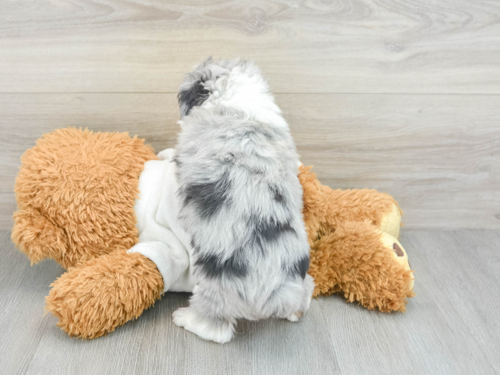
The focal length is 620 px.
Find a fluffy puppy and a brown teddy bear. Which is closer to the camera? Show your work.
Fluffy puppy: pixel (238, 203), depth: about 63.1 cm
Brown teddy bear: pixel (130, 281), depth: about 69.6 cm
Compare the depths: 63.1 < 69.6
Answer: fluffy puppy
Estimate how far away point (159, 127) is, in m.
0.837
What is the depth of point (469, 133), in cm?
86.2
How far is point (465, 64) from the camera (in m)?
0.826
